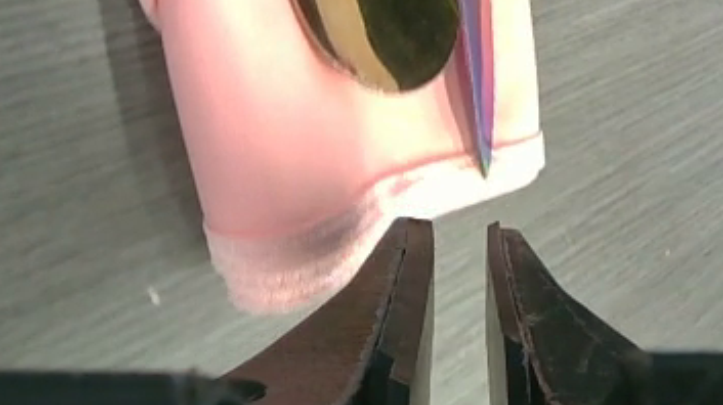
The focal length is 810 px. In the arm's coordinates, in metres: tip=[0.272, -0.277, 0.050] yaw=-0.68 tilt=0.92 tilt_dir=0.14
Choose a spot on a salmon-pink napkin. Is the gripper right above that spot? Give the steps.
Salmon-pink napkin: at (306, 160)
Spot straight below the gripper: (383, 211)
Gap right in the image ≈ -0.018 m
Gap up in the image ≈ 0.014 m
Image right, in the arm's axes = (cos(yaw), sin(yaw)) = (cos(-0.68), sin(-0.68)) = (0.778, -0.629)
Image up, in the arm's axes = (-sin(yaw), cos(yaw)) = (0.629, 0.778)
Move = gap right × image right + gap up × image up = -0.018 × (0.778, -0.629) + 0.014 × (0.629, 0.778) = (-0.005, 0.022) m
Target = tip + move = (0.272, -0.277) + (-0.005, 0.022) = (0.267, -0.255) m
Length of the move = √((-0.005)² + 0.022²) = 0.023 m
Lined up (within 0.02 m)? 0.023 ≥ 0.02, so no
